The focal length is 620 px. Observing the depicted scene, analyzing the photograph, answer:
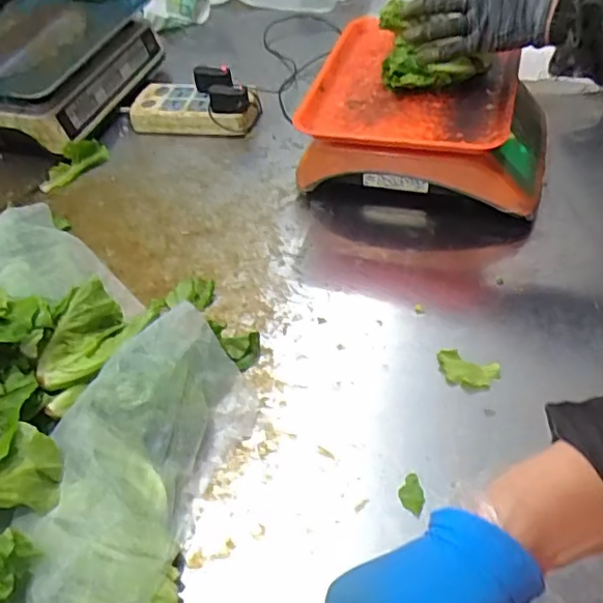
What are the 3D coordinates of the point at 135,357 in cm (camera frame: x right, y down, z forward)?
(-14.3, 4.9, 53.7)

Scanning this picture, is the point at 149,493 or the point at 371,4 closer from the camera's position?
the point at 149,493

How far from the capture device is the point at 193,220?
2.583ft

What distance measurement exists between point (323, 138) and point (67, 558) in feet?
1.584

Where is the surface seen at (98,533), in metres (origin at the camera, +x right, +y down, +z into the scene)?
(-0.146, 0.167, 0.450)

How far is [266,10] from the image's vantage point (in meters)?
1.167

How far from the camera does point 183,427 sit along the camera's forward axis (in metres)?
0.536

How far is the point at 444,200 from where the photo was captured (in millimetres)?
756

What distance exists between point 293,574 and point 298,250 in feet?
1.202

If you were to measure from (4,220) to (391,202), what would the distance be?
45.0cm

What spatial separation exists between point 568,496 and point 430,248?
49.2 cm

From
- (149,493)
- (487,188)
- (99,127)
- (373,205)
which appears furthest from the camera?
(99,127)

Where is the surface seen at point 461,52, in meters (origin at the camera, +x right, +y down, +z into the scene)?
(0.170, -0.265, 0.662)

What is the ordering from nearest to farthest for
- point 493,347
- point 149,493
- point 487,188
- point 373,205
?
point 149,493, point 493,347, point 487,188, point 373,205

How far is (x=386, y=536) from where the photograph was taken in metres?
0.498

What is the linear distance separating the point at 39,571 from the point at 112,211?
0.497 m

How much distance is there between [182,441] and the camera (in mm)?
533

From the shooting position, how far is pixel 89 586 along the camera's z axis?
43.3 cm

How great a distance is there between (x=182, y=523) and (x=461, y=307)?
0.364 meters

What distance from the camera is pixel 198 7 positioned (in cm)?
112.7

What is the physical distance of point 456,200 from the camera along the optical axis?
75.0 cm

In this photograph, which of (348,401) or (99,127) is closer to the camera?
(348,401)
